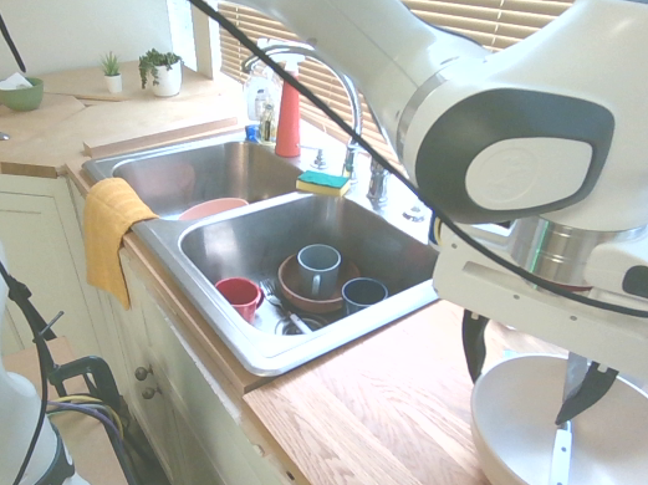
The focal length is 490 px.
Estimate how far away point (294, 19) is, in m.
0.332
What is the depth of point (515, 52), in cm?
27.9
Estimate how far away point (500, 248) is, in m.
0.396
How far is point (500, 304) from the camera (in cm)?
41.9
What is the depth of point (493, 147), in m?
0.268
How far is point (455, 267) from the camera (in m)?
0.433
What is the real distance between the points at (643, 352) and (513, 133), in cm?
21.2
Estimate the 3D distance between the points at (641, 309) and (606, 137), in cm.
13.4
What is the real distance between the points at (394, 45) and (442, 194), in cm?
13.4
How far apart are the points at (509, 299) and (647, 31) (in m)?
0.213
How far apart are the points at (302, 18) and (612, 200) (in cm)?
23.1
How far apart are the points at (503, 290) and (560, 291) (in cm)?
5.2
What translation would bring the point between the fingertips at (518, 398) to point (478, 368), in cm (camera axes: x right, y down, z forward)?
-3.8, -2.9, 0.3
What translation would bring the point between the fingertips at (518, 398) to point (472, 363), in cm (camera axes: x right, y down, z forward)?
-4.3, -3.3, 0.4
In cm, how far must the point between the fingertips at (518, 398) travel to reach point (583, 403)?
6.8
